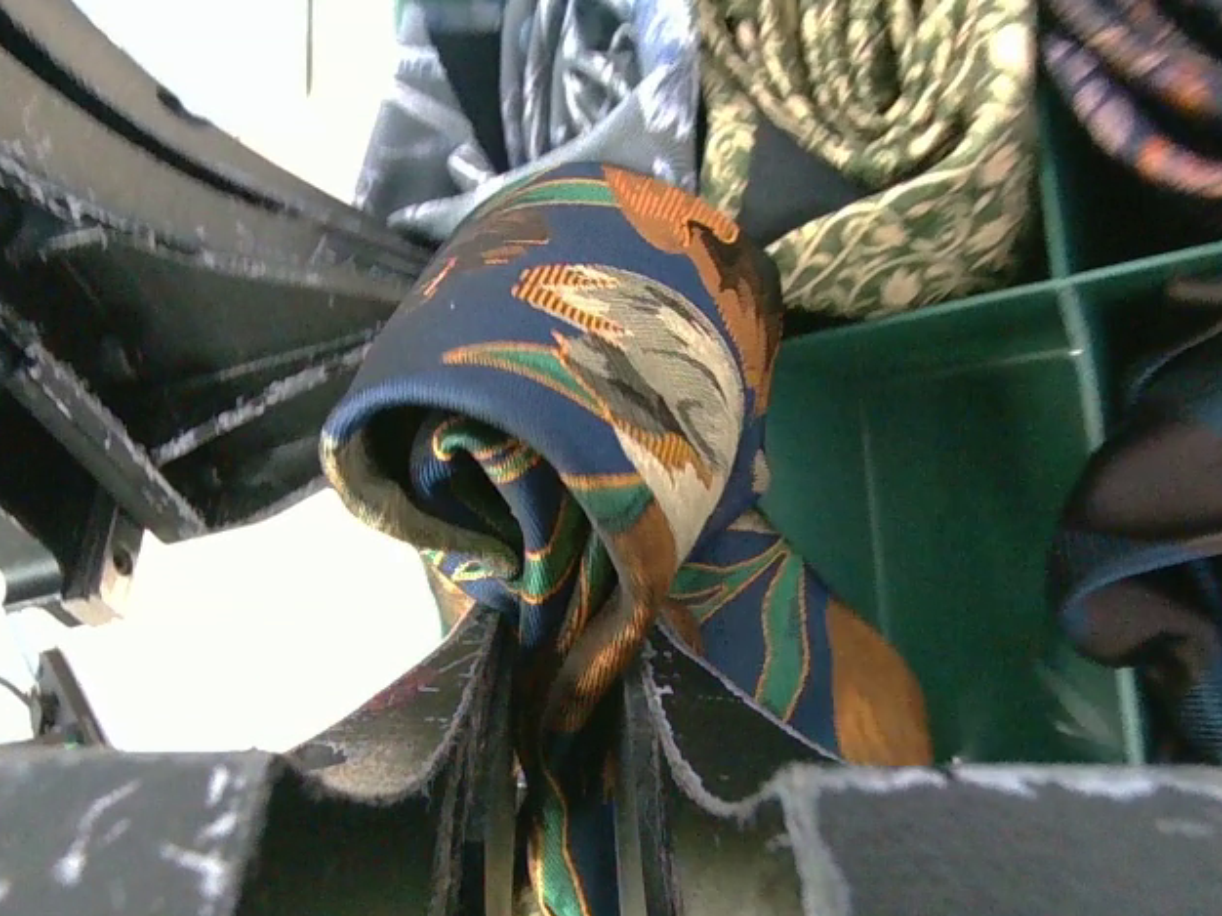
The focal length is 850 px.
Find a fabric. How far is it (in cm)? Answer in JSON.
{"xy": [869, 92], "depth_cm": 13.5}
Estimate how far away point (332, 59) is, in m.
0.36
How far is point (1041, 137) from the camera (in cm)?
12.0
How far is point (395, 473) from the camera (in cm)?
11.3
